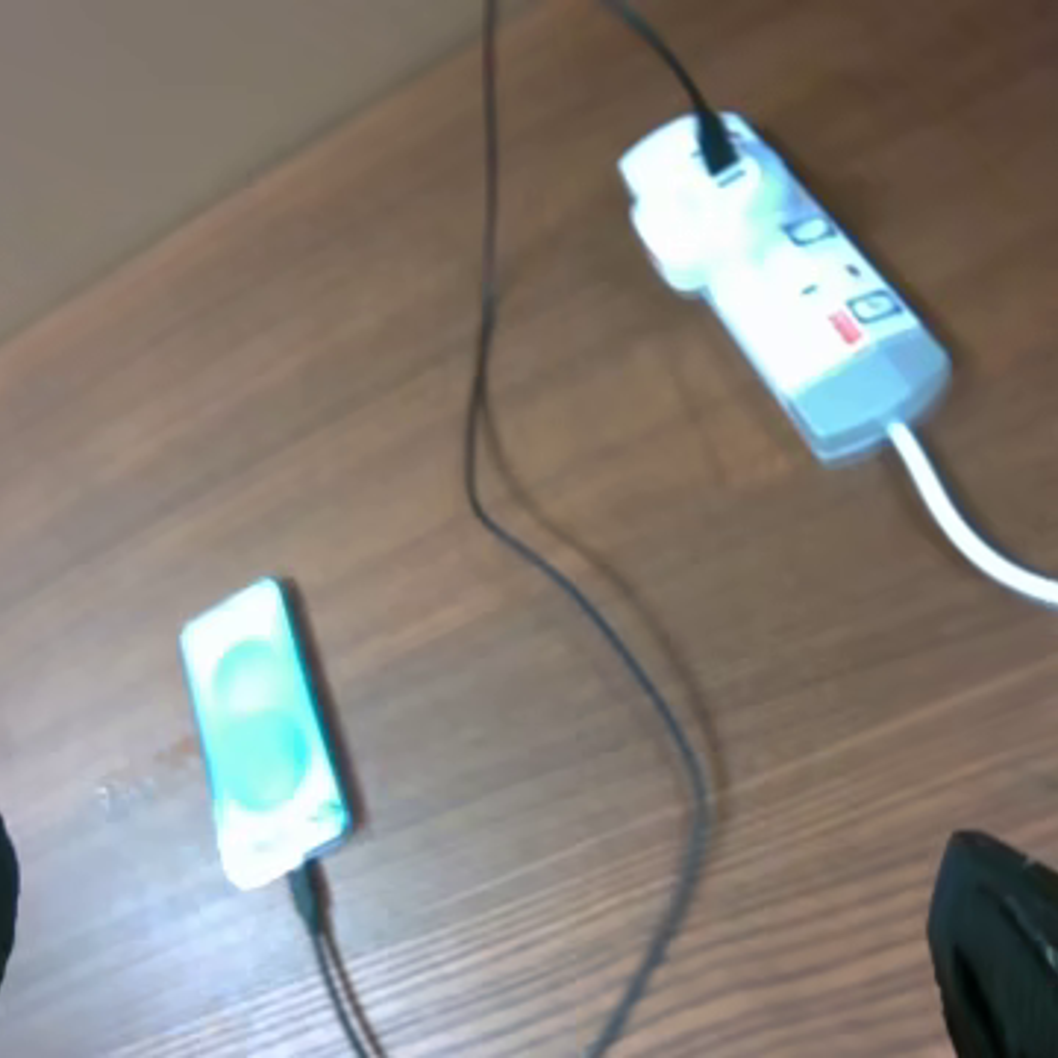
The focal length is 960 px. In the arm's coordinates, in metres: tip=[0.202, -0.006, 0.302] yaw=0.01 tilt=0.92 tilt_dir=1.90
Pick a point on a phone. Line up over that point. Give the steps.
Phone: at (283, 806)
Where the gripper would land: (789, 938)
Gap right in the picture ≈ -0.227 m
Gap up in the picture ≈ 0.058 m
Picture right, in the arm's axes = (cos(yaw), sin(yaw)) = (cos(0.01), sin(0.01)) = (1.000, 0.010)
Picture up, in the arm's axes = (-sin(yaw), cos(yaw)) = (-0.010, 1.000)
Move = gap right × picture right + gap up × picture up = -0.227 × (1.000, 0.010) + 0.058 × (-0.010, 1.000) = (-0.228, 0.056) m
Target = tip + move = (0.202, -0.006) + (-0.228, 0.056) = (-0.026, 0.050) m
Distance to move = √((-0.228)² + 0.056²) = 0.235 m
Lined up already (within 0.02 m)? 0.235 ≥ 0.02, so no
